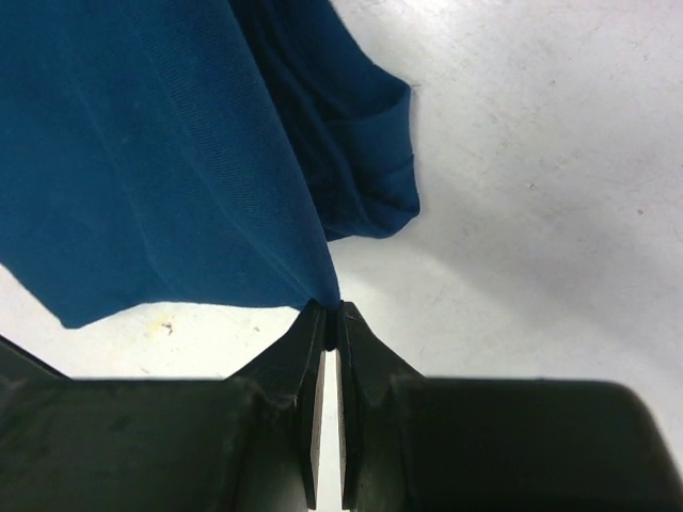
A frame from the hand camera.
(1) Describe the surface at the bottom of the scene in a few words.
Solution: A white, slightly marked surface
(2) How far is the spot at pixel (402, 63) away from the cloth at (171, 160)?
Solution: 9.8 centimeters
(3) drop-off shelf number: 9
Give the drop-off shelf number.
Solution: The drop-off shelf number is 9.
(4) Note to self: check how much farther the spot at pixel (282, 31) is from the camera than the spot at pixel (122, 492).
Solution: 12.9 centimeters
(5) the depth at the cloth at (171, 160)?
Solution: 16.7 centimeters
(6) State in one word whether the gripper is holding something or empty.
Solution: Holding
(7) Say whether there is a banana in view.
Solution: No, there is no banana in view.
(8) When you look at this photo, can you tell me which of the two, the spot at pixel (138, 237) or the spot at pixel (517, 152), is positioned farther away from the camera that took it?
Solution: the spot at pixel (138, 237)
